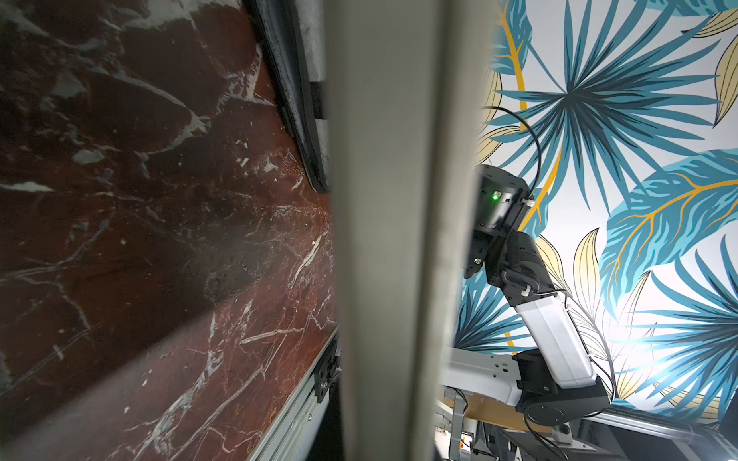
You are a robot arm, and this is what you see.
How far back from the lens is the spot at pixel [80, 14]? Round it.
5 inches
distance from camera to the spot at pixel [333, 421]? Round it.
3 inches
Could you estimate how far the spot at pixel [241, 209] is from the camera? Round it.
10 inches
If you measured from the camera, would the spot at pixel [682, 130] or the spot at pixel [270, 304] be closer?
the spot at pixel [270, 304]
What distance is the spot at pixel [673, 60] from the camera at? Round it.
22 inches
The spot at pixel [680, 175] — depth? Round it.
23 inches
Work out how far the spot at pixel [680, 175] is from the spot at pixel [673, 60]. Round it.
9 inches
